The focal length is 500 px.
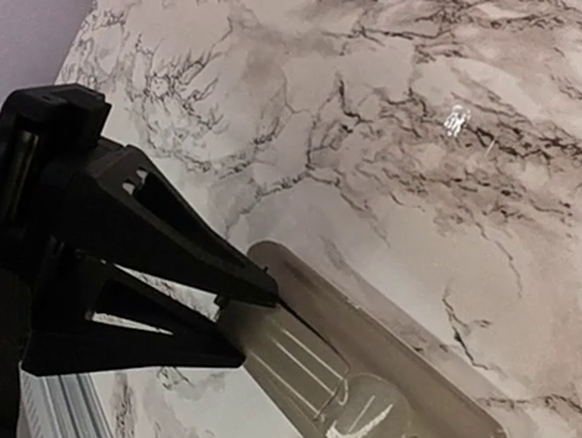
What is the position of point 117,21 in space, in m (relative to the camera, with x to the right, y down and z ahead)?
(-0.179, -0.213, 0.488)

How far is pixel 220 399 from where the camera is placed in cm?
22.7

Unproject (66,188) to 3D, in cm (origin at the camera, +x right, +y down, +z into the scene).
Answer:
(-6.3, -0.9, 13.3)

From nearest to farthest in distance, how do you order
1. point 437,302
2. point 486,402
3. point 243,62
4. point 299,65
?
point 486,402 < point 437,302 < point 299,65 < point 243,62

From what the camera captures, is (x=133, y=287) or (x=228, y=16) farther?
(x=228, y=16)

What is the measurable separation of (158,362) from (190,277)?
36 millimetres

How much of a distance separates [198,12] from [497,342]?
311mm

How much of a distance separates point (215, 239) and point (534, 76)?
0.127 m

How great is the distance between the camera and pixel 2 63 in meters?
0.625

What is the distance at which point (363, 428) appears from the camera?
14.5 cm

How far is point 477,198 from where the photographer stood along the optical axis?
0.164m

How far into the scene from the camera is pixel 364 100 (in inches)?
8.34

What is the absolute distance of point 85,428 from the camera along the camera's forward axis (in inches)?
12.49

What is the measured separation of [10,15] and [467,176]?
68.2 centimetres

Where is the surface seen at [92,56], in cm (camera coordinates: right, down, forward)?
(-21.8, -18.6, 51.7)

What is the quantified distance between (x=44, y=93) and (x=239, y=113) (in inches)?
5.96

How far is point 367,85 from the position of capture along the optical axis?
0.213 m

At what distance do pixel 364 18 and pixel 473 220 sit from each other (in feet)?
0.376

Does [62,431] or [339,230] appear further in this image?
[62,431]

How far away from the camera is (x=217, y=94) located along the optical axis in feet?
0.983

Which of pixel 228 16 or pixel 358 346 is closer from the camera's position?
pixel 358 346

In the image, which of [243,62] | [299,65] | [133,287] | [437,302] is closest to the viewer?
[437,302]

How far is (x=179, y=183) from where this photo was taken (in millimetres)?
302
